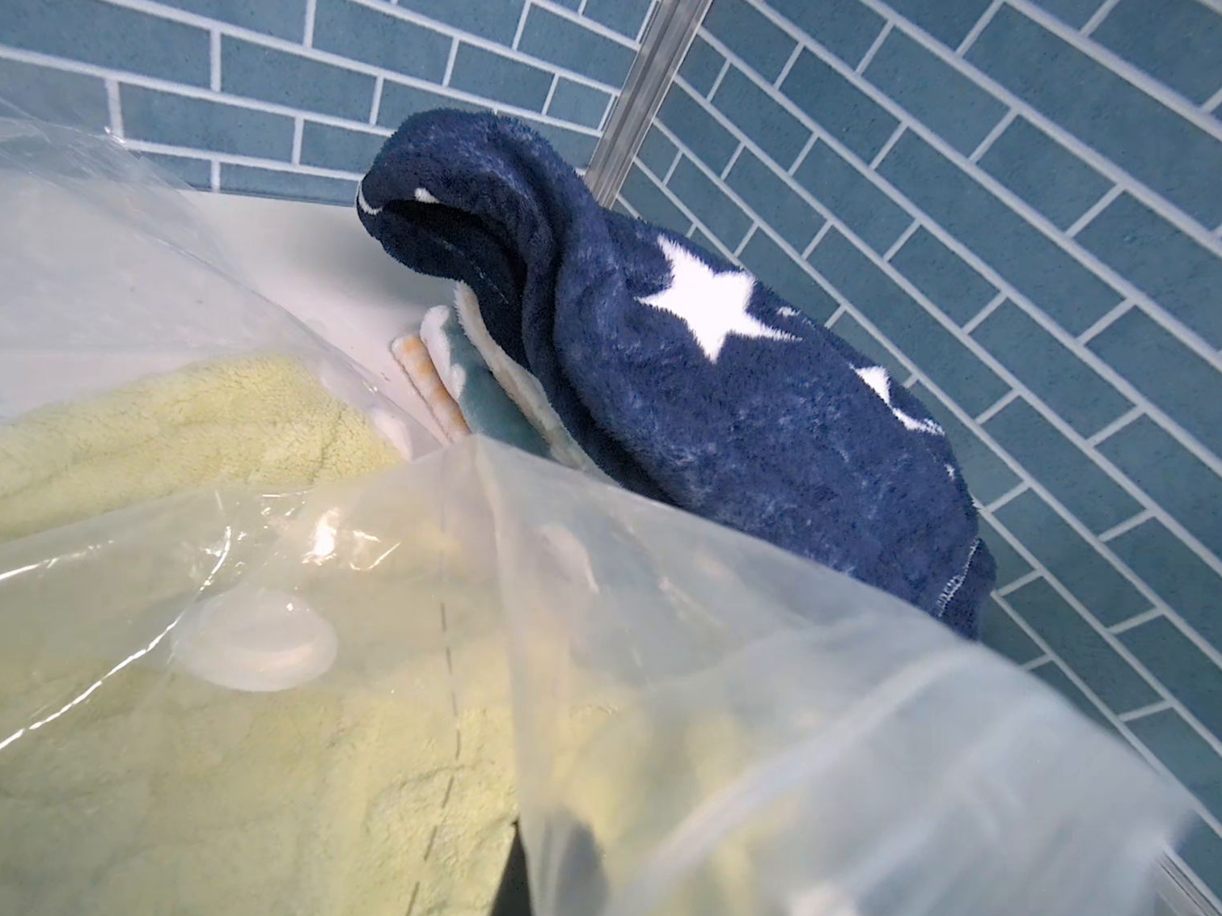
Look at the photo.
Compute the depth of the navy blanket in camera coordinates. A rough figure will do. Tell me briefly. 0.25 meters, roughly.
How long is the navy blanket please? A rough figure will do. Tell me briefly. Probably 0.39 meters.
